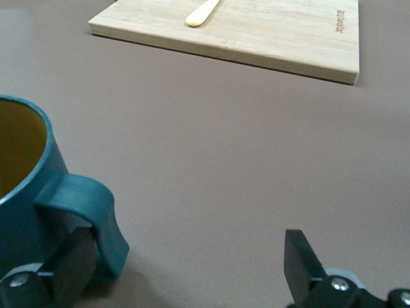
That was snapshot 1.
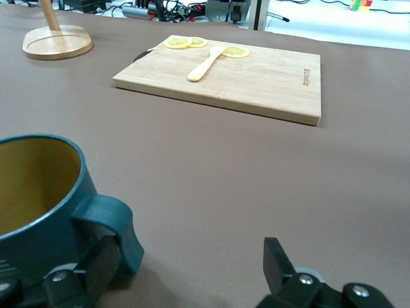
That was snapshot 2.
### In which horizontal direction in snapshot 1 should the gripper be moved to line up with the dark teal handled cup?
left

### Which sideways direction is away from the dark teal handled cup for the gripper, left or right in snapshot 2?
right

